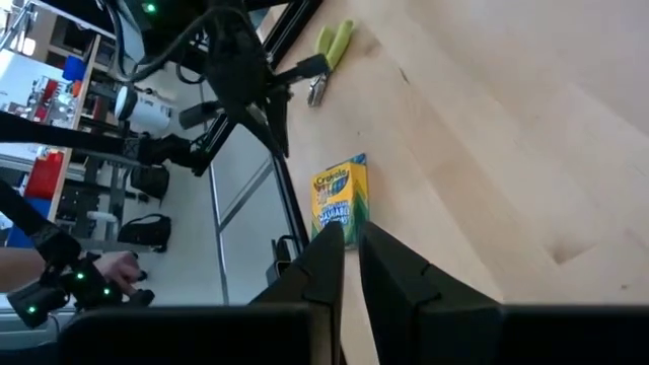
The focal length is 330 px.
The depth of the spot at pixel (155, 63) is 12 in.
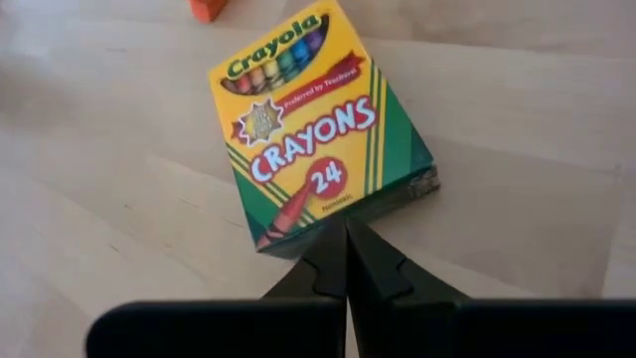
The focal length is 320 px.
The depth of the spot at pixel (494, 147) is 5 in.
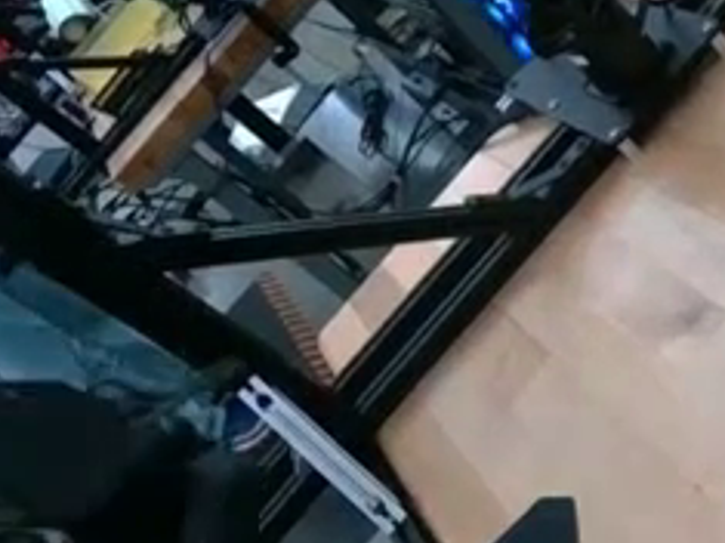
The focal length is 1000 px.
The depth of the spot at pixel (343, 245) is 29 in.
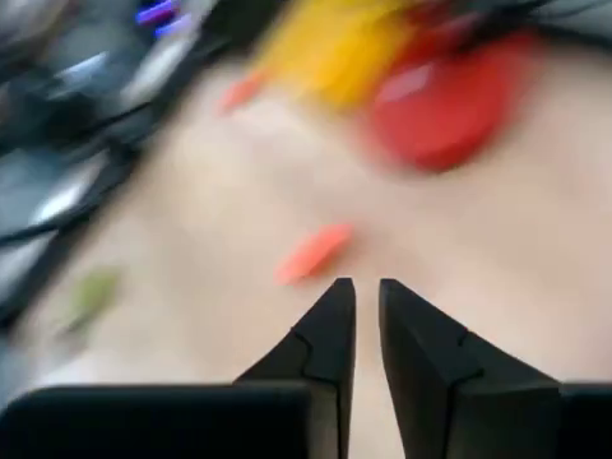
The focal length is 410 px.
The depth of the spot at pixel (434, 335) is 3 in.
